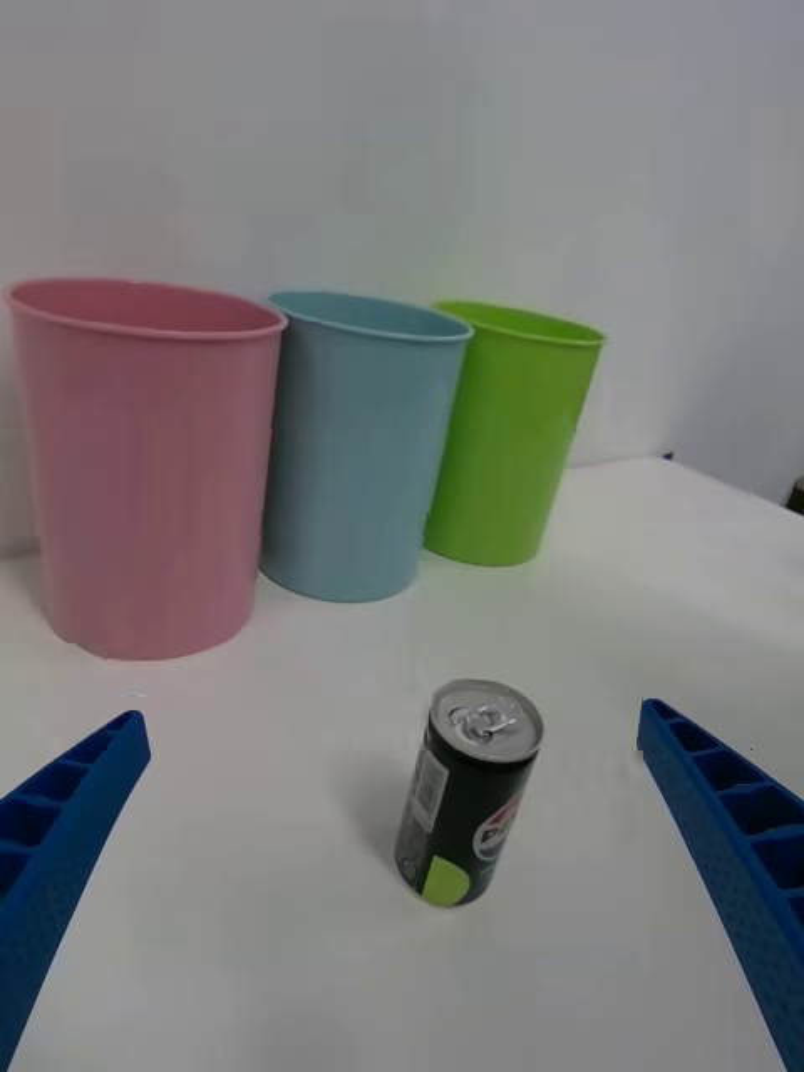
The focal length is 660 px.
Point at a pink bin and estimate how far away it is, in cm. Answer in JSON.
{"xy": [149, 441], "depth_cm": 37.7}
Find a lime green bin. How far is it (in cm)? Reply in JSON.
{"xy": [520, 396], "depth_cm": 56.5}
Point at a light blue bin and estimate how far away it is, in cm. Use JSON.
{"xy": [360, 414], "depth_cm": 47.3}
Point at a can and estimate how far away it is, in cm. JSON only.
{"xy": [476, 757], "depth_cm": 27.9}
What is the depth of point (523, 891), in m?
0.336
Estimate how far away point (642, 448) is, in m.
1.021
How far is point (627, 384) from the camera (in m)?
0.916
